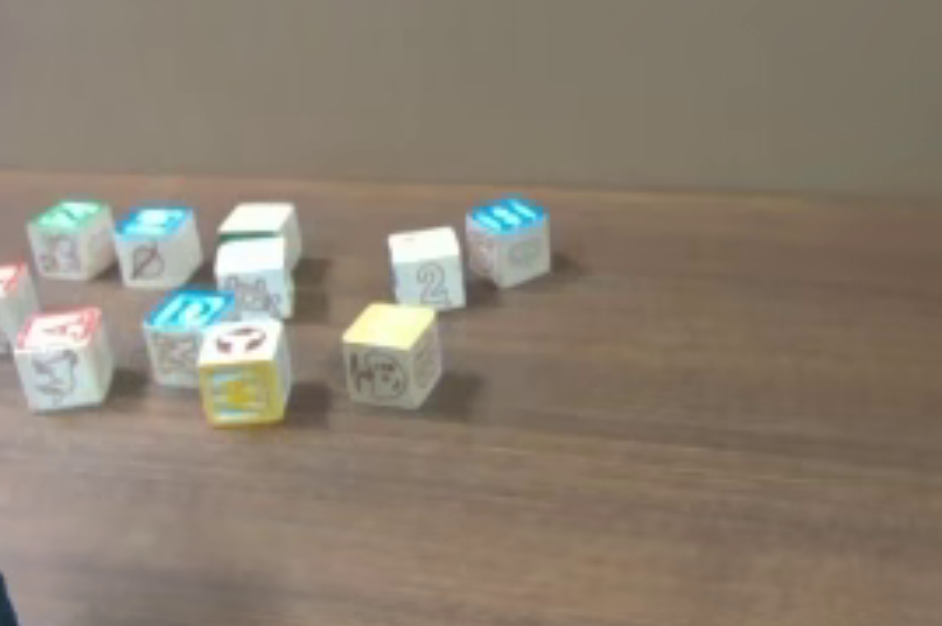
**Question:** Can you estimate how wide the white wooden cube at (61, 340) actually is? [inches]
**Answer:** 1.4 inches

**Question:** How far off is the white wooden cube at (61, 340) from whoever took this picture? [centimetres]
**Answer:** 46.0 centimetres

